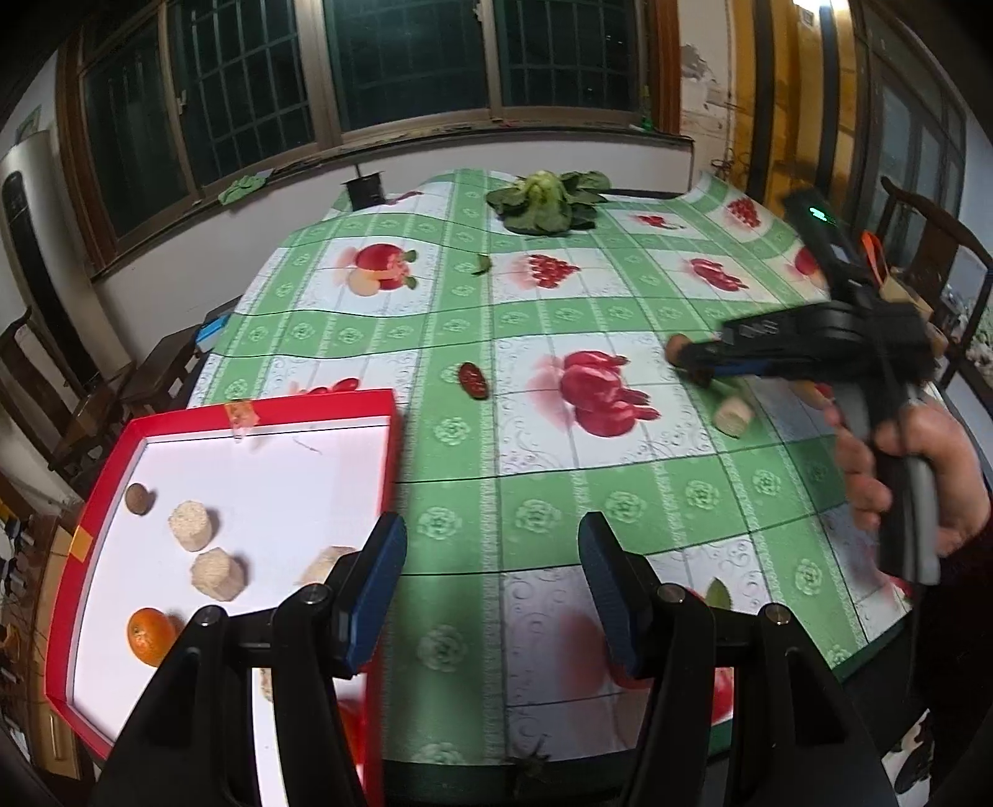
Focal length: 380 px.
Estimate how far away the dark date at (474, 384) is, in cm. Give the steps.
Real span ≈ 3.2 cm
Opposite edges: (461, 363), (485, 400)
Span in the image = √((485 − 461)² + (400 − 363)²) = 44 px
Distance = focal length × real span ÷ span in the image = 380 × 3.2 ÷ 44 = 27.6 cm
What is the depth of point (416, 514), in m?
0.202
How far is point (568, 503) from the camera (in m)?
0.200
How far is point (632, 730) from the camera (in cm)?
11.5
